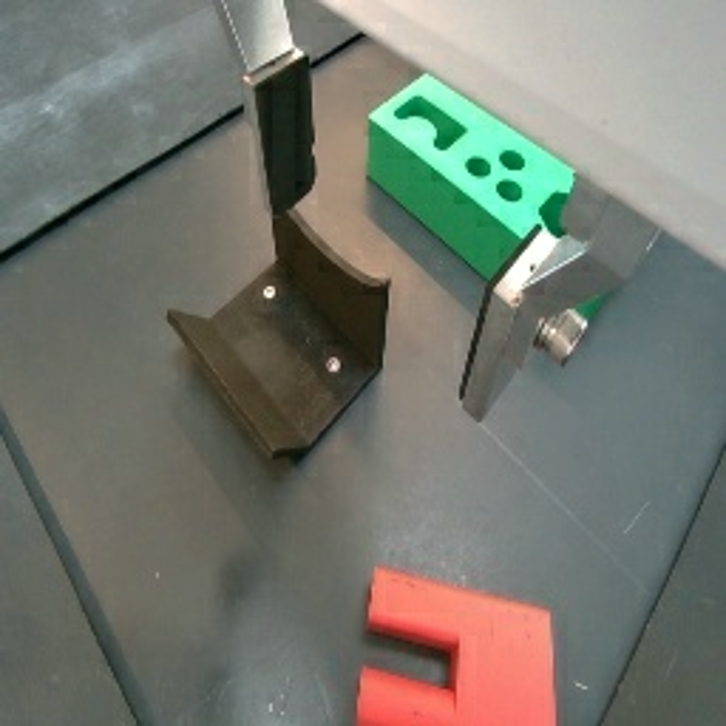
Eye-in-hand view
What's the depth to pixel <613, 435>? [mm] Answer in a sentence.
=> In camera coordinates, pixel <613, 435> has a depth of 322 millimetres.
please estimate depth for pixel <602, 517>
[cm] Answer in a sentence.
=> The camera sees pixel <602, 517> at a depth of 29.5 centimetres.
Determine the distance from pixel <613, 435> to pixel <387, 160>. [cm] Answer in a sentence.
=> A string stretched from pixel <613, 435> to pixel <387, 160> would measure 26.0 centimetres.
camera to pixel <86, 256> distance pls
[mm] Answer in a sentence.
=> Along the camera's viewing axis, pixel <86, 256> is 390 millimetres out.
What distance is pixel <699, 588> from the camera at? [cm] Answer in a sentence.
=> From the lens, pixel <699, 588> is about 25.5 centimetres away.
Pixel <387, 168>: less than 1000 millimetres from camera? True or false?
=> true
